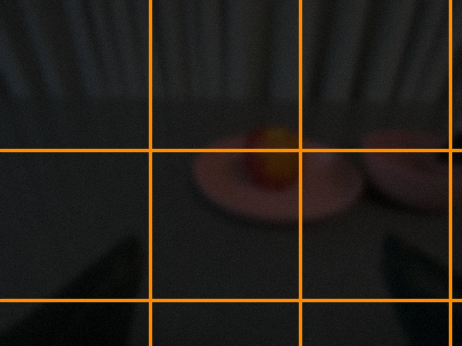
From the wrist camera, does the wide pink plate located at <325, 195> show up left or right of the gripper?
right
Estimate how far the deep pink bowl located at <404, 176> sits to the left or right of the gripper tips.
right by 162 mm
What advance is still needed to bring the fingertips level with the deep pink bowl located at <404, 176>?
165 mm
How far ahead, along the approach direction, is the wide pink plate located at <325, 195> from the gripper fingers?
198 mm
